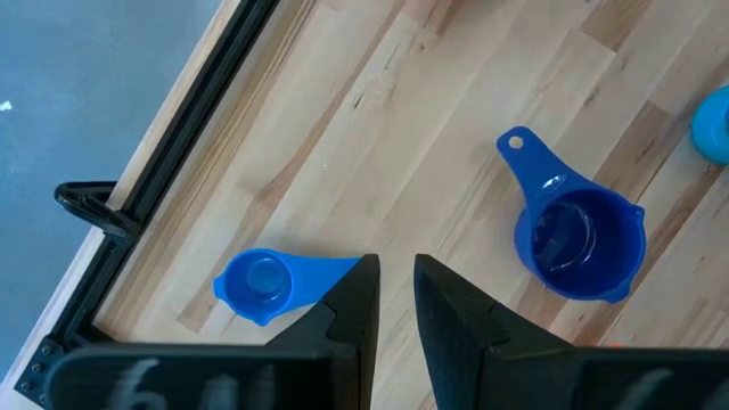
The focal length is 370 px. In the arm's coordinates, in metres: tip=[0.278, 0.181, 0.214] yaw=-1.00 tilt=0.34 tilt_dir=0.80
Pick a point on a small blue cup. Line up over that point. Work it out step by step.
Small blue cup: pixel (271, 283)
Going straight down, the gripper lands at: (399, 226)
Error right in the picture ~ -0.116 m
Error up in the picture ~ -0.051 m
Picture right, in the arm's axes = (cos(yaw), sin(yaw)) = (cos(-1.00), sin(-1.00)) = (0.540, -0.841)
Picture up, in the arm's axes = (-sin(yaw), cos(yaw)) = (0.841, 0.540)
Move = error right * picture right + error up * picture up = -0.116 * (0.540, -0.841) + (-0.051) * (0.841, 0.540) = (-0.106, 0.070) m
Target = tip + move = (0.278, 0.181) + (-0.106, 0.070) = (0.172, 0.251) m
Length of the move = sqrt((-0.106)**2 + 0.070**2) = 0.127 m
Lined up already (within 0.02 m)? 0.127 >= 0.02, so no
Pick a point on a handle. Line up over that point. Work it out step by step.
Handle: pixel (545, 175)
Going straight down, the gripper lands at: (399, 226)
Error right in the picture ~ 0.108 m
Error up in the picture ~ 0.041 m
Picture right, in the arm's axes = (cos(yaw), sin(yaw)) = (cos(-1.00), sin(-1.00)) = (0.540, -0.841)
Picture up, in the arm's axes = (-sin(yaw), cos(yaw)) = (0.841, 0.540)
Move = error right * picture right + error up * picture up = 0.108 * (0.540, -0.841) + 0.041 * (0.841, 0.540) = (0.093, -0.069) m
Target = tip + move = (0.278, 0.181) + (0.093, -0.069) = (0.371, 0.112) m
Length of the move = sqrt(0.093**2 + (-0.069)**2) = 0.116 m
Lined up already (within 0.02 m)? 0.116 >= 0.02, so no
